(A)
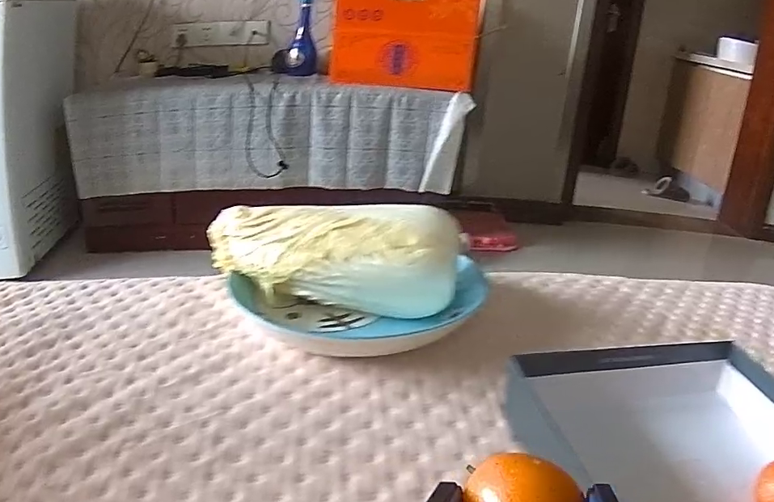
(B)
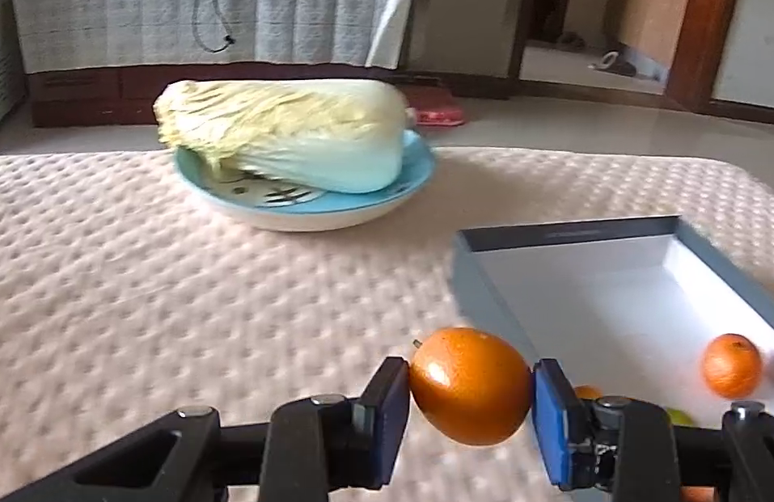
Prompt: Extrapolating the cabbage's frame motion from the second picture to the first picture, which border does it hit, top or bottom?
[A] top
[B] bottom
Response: B

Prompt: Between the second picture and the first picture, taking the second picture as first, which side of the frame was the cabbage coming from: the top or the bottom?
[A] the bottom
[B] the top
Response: B

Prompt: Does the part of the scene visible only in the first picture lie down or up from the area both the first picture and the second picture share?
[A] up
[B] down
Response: A

